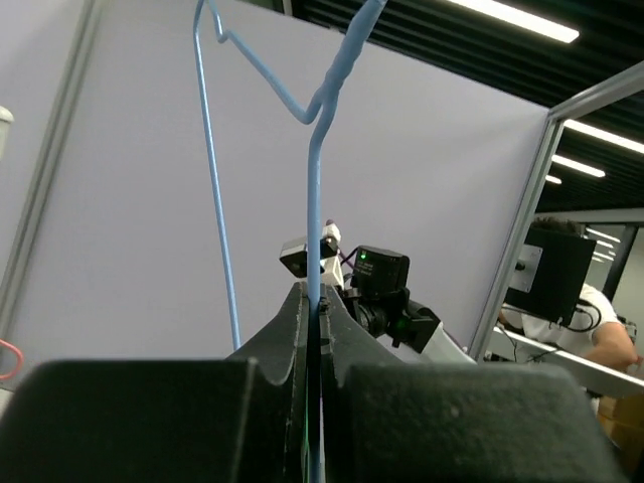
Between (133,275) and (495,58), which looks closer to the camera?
(133,275)

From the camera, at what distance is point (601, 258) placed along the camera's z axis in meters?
3.547

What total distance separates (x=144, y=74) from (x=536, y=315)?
3.669 ft

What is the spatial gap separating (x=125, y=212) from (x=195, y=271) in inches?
8.09

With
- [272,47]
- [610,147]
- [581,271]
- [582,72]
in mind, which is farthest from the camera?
[610,147]

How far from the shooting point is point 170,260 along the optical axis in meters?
0.884

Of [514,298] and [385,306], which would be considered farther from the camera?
[514,298]

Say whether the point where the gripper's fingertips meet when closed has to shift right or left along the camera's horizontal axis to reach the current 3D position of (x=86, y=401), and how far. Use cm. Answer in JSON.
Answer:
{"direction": "left", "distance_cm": 1.8}

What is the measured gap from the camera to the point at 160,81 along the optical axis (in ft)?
2.843

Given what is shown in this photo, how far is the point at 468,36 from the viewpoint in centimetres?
264.0

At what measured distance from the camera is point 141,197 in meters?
0.877

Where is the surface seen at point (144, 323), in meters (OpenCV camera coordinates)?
(-0.408, 0.178, 0.888)

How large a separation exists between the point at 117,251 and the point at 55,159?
0.242 m

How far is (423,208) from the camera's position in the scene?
34.96 inches

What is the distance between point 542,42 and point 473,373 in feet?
10.444

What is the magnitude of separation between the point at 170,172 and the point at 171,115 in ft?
0.418

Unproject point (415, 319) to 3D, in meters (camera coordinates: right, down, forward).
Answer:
(0.118, 0.096, 0.507)

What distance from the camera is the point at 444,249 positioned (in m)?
0.892

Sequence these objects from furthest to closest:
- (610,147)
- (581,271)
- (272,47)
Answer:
1. (610,147)
2. (581,271)
3. (272,47)

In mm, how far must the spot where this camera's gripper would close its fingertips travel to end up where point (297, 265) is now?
281

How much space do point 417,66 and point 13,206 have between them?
3.014 ft

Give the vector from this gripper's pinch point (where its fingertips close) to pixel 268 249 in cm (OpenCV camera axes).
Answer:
(-12.2, -1.1, 73.1)

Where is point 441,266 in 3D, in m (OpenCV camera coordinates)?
(0.268, 0.048, 0.893)

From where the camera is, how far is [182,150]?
873 millimetres

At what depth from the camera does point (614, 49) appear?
98.97 inches

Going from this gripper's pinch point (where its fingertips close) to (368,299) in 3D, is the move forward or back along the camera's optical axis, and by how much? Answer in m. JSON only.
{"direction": "forward", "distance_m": 0.338}

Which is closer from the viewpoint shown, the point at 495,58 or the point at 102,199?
the point at 102,199
